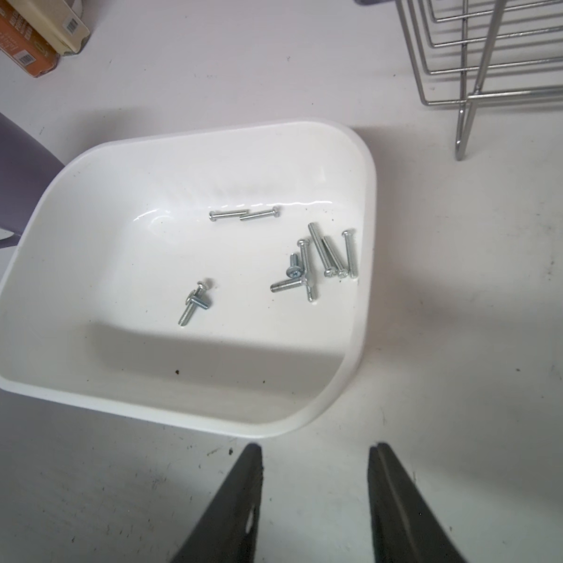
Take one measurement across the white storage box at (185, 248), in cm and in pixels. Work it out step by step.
True size ≈ 17.3 cm
Edge pixels: (162, 423), (202, 132)
Apparent size = √((202 - 162)² + (423 - 132)²) = 294 px
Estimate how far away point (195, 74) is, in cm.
34.8
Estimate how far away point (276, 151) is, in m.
0.215
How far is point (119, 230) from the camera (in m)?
0.273
